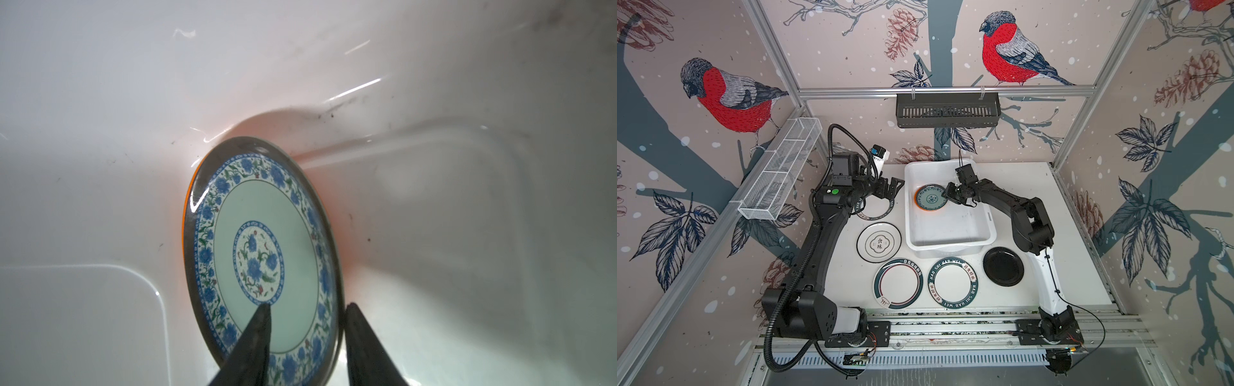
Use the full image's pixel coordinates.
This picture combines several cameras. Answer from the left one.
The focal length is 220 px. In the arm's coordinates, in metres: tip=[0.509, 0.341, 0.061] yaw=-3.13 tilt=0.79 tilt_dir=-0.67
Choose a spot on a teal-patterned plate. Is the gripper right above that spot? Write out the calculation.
Teal-patterned plate: pixel (263, 246)
Going straight down, the gripper lands at: (322, 301)
Offset right in the image: about -0.045 m
Offset up in the image: about 0.018 m
Image right, in the arm's axes = (cos(yaw), sin(yaw)) = (cos(-3.13), sin(-3.13)) = (-1.000, -0.012)
Image up, in the arm's axes = (-sin(yaw), cos(yaw)) = (0.012, -1.000)
Move = offset right * image right + offset up * image up = -0.045 * (-1.000, -0.012) + 0.018 * (0.012, -1.000) = (0.045, -0.017) m
Target = tip + move = (0.509, 0.341) + (0.045, -0.017) = (0.554, 0.324) m
Length of the move = sqrt(0.045^2 + (-0.017)^2) = 0.048 m
Lined up (within 0.02 m)? 0.048 >= 0.02, so no
